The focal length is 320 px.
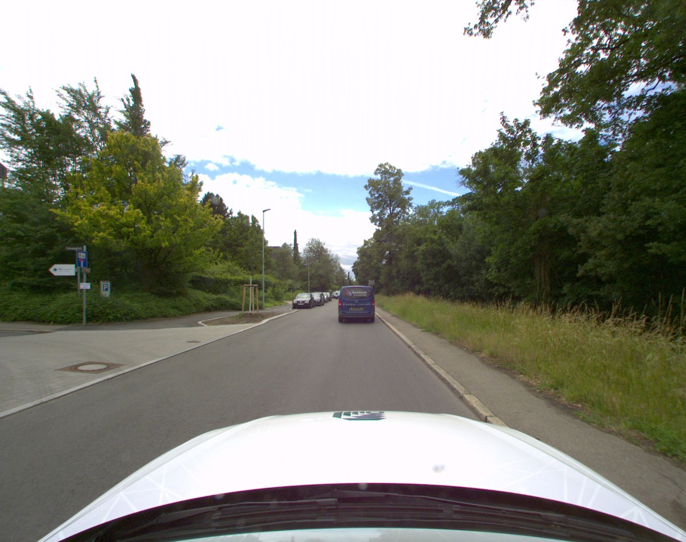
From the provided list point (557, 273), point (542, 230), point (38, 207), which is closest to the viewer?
point (542, 230)

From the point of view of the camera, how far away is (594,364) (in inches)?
184

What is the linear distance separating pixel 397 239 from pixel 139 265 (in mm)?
32097

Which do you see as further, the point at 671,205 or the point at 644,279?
the point at 644,279

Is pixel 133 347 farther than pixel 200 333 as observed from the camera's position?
No

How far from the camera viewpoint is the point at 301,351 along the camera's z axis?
8.03 m

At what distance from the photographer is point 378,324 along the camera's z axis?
14802 millimetres

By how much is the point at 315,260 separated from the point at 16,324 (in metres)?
57.7

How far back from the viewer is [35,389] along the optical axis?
4.96 m

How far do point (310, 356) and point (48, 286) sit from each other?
43.1 ft

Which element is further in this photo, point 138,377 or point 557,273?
point 557,273

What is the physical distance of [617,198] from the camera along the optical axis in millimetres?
9646

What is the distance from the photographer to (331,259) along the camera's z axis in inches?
2998

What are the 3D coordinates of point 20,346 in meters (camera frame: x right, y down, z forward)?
(-8.07, 1.88, 8.10)

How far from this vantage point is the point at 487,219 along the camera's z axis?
1676cm

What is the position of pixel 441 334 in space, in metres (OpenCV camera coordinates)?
(3.30, 2.09, 10.29)

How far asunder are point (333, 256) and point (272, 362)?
69.6 meters

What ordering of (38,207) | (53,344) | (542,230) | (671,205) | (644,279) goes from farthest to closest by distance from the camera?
(38,207) > (542,230) > (644,279) > (53,344) > (671,205)

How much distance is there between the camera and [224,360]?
7.28m

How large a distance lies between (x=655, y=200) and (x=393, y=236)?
3672 cm

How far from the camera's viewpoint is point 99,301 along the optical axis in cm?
1327

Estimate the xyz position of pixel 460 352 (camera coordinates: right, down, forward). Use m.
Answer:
(2.74, 1.89, 7.18)

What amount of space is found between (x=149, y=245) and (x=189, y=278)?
4.13 meters
